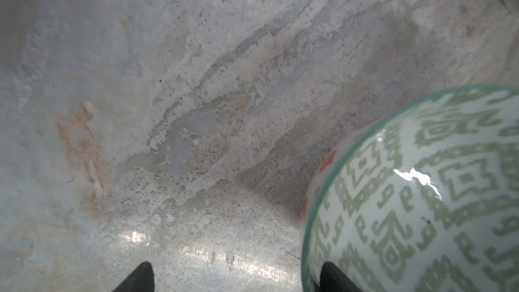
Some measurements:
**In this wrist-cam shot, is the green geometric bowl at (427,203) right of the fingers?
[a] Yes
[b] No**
a

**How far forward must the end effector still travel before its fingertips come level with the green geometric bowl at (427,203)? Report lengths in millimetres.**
29 millimetres.

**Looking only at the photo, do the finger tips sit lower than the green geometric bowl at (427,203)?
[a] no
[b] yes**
b

